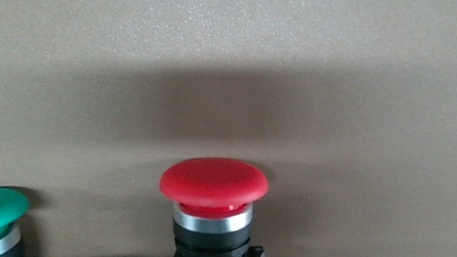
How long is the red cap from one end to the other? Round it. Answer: I'd put the red cap at 4 centimetres.
